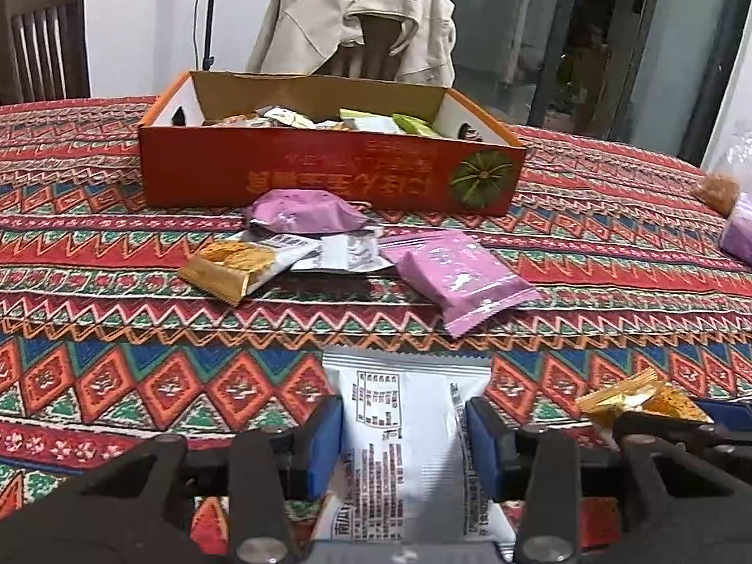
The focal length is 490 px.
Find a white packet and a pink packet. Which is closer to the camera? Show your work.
White packet: pixel (405, 482), depth: about 12.3 cm
Pink packet: pixel (281, 211), depth: about 31.9 cm
Depths: 12.3 < 31.9
Answer: white packet
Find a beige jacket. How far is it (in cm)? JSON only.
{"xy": [310, 16], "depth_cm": 112.2}
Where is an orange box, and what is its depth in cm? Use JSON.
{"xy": [194, 163], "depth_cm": 34.0}
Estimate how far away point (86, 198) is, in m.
0.347
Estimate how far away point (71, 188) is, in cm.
35.7
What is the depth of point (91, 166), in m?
0.393
